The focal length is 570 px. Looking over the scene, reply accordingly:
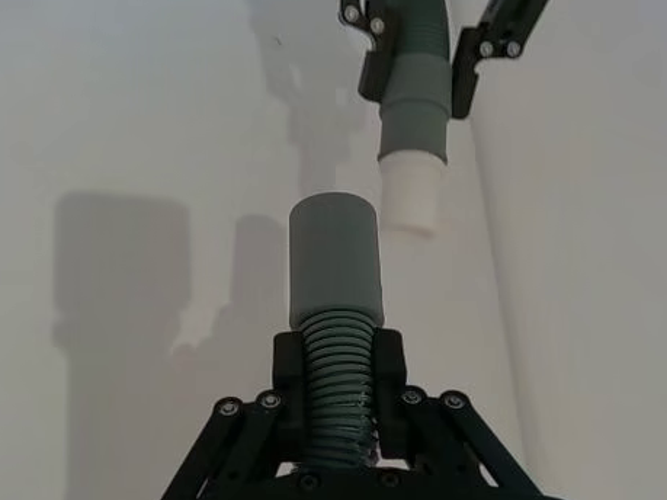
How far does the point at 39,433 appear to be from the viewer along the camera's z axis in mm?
180

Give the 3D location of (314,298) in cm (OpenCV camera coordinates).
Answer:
(-0.5, 1.4, 16.0)

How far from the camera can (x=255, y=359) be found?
236 millimetres

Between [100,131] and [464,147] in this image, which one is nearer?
[100,131]

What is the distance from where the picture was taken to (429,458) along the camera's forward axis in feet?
0.442

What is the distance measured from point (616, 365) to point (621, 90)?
18.1 cm

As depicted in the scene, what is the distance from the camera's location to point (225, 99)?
0.890ft

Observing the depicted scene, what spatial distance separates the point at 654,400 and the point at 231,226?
265 millimetres

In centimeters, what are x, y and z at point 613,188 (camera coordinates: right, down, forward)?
(18.3, -4.0, 37.9)

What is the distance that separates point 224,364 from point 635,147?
300 millimetres

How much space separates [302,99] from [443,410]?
0.204 m

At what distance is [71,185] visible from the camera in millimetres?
214

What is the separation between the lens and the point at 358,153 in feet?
1.040

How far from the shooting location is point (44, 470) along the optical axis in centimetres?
17.8

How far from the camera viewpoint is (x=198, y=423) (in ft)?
0.696

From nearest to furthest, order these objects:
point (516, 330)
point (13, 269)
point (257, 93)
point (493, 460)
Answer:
1. point (493, 460)
2. point (13, 269)
3. point (257, 93)
4. point (516, 330)

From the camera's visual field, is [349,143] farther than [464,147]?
No

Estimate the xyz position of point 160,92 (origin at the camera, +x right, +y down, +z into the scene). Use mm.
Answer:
(-76, -69, 251)

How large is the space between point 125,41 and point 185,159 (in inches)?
2.26

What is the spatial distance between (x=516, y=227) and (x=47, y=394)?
1.021 ft

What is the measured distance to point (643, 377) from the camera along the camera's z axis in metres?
0.341

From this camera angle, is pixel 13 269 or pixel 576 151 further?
pixel 576 151

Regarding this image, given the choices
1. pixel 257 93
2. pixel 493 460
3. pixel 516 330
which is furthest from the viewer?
pixel 516 330
